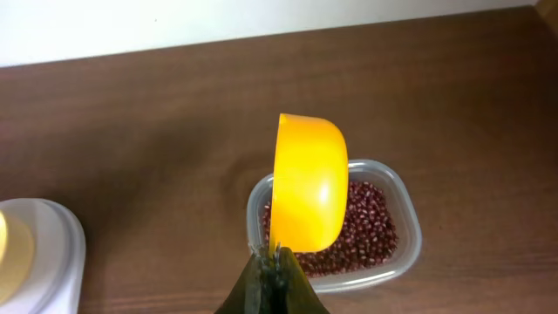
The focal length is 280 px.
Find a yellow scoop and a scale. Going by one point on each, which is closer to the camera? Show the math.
Yellow scoop: pixel (310, 171), depth ≈ 11.1 cm
Scale: pixel (47, 296), depth ≈ 28.5 cm
Depths: 11.1 < 28.5
Answer: yellow scoop
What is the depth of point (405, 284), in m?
0.31
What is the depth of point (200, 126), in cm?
41.2
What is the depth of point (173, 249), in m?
0.33
